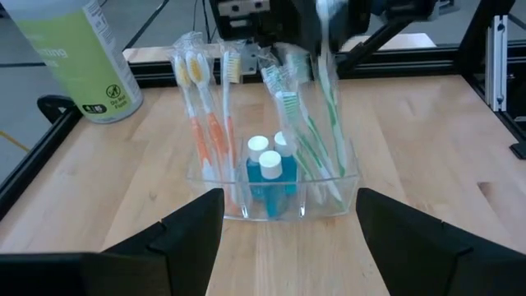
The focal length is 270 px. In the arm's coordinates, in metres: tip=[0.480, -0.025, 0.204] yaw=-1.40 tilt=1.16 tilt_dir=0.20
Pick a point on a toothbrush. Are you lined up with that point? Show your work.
Toothbrush: pixel (179, 66)
Going straight down, the gripper lands: below the picture
Offset right in the picture ~ -0.100 m
Offset up in the picture ~ 0.187 m
Picture right, in the arm's axes = (cos(yaw), sin(yaw)) = (cos(-1.40), sin(-1.40)) = (0.170, -0.985)
Picture up, in the arm's axes = (-sin(yaw), cos(yaw)) = (0.985, 0.170)
Move = offset right * picture right + offset up * picture up = -0.100 * (0.170, -0.985) + 0.187 * (0.985, 0.170) = (0.167, 0.130) m
New position = tip + move = (0.480, -0.025) + (0.167, 0.130) = (0.647, 0.105) m
Distance to move = sqrt(0.167**2 + 0.130**2) = 0.212 m
Lined up (within 0.02 m)? 0.212 >= 0.02, so no
